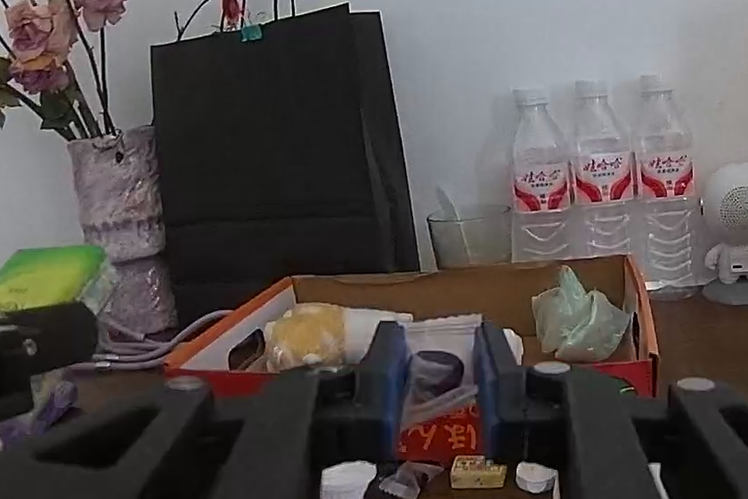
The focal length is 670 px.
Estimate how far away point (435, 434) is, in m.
0.382
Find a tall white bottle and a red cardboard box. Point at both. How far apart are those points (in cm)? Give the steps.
Tall white bottle: at (602, 143), depth ≈ 62.8 cm
Red cardboard box: at (225, 353), depth ≈ 49.5 cm
Offset across the image ≈ 36.9 cm
Depth offset = 62.8 - 49.5 = 13.3 cm
Distance = sqrt(offset across the image^2 + depth offset^2) = sqrt(36.9^2 + 13.3^2) = 39.2 cm
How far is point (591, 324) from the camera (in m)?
0.493
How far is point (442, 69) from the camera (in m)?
0.694
